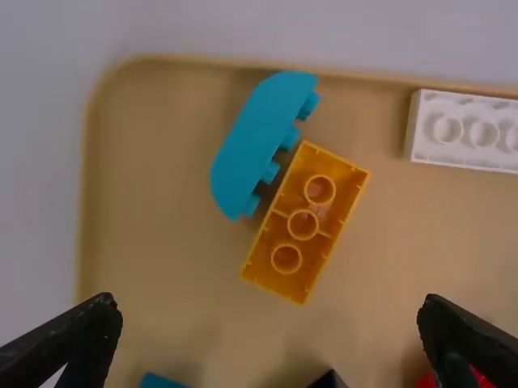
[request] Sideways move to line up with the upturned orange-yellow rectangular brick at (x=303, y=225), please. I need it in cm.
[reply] Right 1.6 centimetres
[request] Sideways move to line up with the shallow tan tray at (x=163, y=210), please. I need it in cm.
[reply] Left 5.2 centimetres
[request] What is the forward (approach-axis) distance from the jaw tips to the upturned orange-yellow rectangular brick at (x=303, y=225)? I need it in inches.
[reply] 1.9 inches
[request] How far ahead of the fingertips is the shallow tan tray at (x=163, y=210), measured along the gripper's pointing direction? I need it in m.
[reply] 0.069 metres
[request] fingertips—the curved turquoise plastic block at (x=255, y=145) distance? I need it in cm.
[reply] 6.2 centimetres
